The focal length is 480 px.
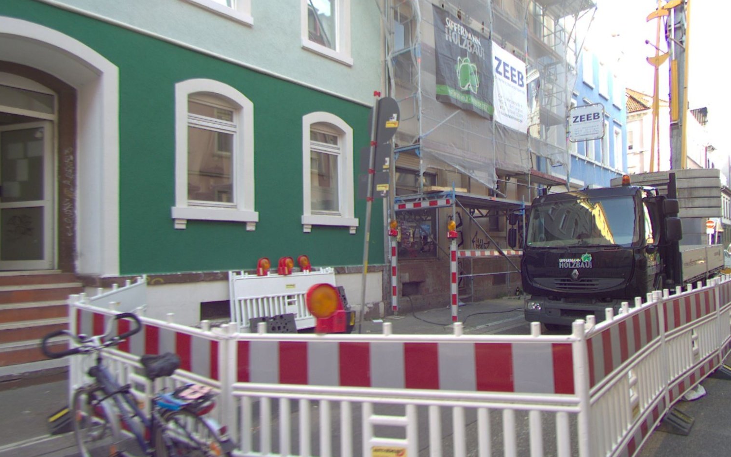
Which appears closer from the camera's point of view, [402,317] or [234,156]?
[234,156]

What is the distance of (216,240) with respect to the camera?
7.54 metres

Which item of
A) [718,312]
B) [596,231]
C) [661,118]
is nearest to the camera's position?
[718,312]

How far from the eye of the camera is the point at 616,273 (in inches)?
291

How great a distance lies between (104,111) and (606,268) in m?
7.63

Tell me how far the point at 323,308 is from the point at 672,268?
627cm

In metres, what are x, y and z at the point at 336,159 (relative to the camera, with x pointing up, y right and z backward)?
(1.37, -0.59, -9.96)

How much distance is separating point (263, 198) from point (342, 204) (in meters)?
1.99

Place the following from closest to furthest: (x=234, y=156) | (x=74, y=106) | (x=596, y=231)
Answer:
(x=74, y=106) → (x=234, y=156) → (x=596, y=231)

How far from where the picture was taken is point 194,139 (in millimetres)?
8233

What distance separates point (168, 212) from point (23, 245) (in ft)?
9.51

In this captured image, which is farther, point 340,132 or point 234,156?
point 340,132

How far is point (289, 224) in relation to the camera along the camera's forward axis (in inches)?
337

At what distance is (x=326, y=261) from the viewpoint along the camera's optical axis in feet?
30.0

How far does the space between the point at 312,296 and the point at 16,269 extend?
4.22 meters

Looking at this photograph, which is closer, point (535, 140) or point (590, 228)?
point (590, 228)

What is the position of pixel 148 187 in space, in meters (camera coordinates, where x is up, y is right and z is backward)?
(0.54, -2.99, -6.82)

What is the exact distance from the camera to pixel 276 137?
8.44 metres

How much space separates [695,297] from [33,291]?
25.7 ft

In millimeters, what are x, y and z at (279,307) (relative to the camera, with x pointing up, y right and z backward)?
(-1256, -1412, -8047)

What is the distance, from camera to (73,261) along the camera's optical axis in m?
7.00

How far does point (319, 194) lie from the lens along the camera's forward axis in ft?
36.7

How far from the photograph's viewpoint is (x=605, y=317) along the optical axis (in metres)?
7.52
